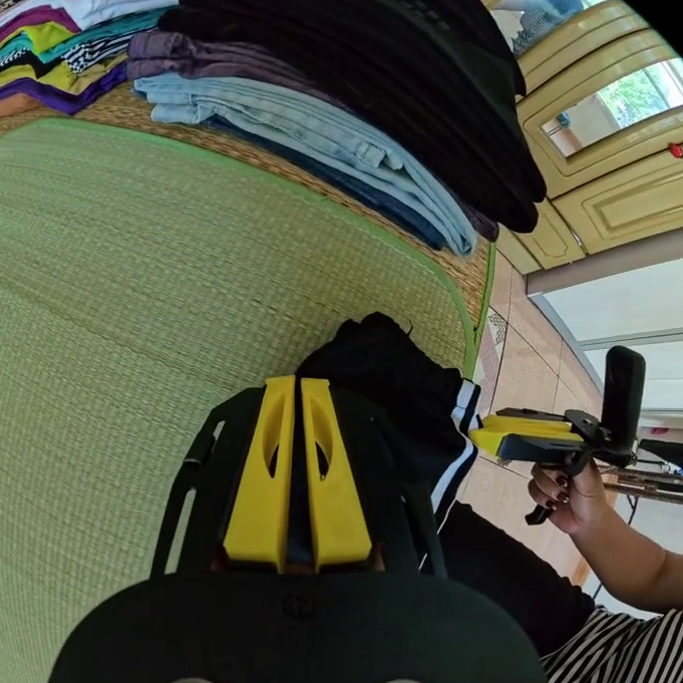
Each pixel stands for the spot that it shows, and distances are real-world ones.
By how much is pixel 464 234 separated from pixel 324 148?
0.698ft

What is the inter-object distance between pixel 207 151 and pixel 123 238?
15.4 cm

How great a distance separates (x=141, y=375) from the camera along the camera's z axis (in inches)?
9.00

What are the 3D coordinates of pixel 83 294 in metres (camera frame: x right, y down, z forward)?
(-0.261, -0.062, 0.214)

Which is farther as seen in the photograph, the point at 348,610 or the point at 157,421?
the point at 157,421

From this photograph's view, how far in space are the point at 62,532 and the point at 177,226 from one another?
36.7 centimetres

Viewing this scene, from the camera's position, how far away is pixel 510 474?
1.384m

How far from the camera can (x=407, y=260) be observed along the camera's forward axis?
37.1 centimetres

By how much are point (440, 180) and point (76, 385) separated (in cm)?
46.6

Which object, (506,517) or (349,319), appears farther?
(506,517)

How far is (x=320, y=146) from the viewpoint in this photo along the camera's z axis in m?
0.296

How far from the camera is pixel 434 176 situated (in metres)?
0.314

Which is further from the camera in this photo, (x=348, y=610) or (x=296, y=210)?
(x=296, y=210)

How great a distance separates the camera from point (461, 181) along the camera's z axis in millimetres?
309

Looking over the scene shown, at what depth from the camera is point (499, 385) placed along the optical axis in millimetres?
1466

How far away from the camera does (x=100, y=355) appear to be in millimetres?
214

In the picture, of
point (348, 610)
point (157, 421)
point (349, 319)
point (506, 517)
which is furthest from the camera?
point (506, 517)

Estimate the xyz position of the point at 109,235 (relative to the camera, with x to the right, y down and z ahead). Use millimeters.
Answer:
(-243, -129, 234)

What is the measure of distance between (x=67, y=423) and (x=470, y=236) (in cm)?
53.9

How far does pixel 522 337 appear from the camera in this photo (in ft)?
5.336

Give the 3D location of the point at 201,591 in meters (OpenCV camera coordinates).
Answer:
(-0.027, 0.049, 0.037)

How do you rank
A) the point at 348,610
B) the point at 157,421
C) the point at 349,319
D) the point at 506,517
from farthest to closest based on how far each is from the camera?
the point at 506,517
the point at 349,319
the point at 157,421
the point at 348,610

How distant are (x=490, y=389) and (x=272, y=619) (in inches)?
64.12
